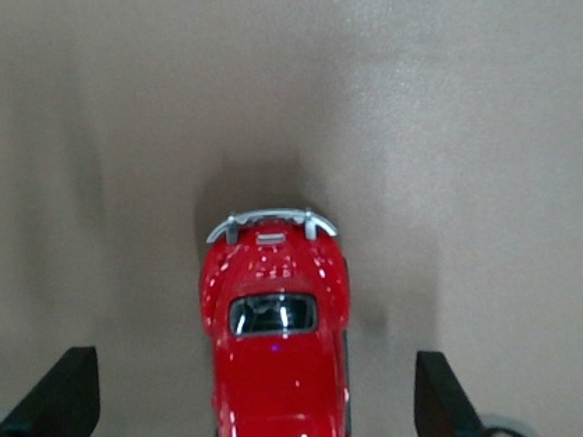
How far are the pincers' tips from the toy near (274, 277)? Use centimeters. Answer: The toy near (274, 277) is 4.2 centimeters away.
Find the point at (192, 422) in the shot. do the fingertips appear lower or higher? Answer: In the shot, the fingertips appear higher than the point at (192, 422).
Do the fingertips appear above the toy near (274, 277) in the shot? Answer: No.
